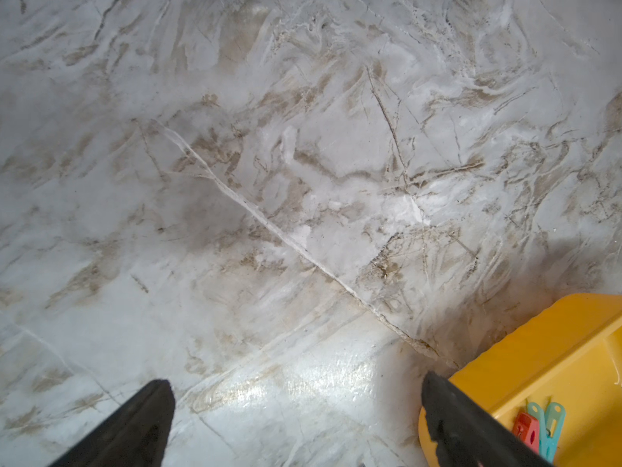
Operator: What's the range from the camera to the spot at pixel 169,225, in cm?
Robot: In camera coordinates, the spot at pixel 169,225 has a depth of 19.9 centimeters.
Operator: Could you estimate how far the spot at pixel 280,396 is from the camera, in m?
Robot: From where the picture was taken, the spot at pixel 280,396 is about 0.211 meters away.
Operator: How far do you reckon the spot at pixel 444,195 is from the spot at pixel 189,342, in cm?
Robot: A straight line from the spot at pixel 444,195 to the spot at pixel 189,342 would be 25.0 centimeters long.
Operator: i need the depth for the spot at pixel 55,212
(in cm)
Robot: From where the picture was taken, the spot at pixel 55,212 is about 18.4 centimeters away.
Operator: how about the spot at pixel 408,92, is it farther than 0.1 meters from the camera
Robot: Yes.
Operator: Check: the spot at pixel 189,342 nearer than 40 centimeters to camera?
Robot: Yes.
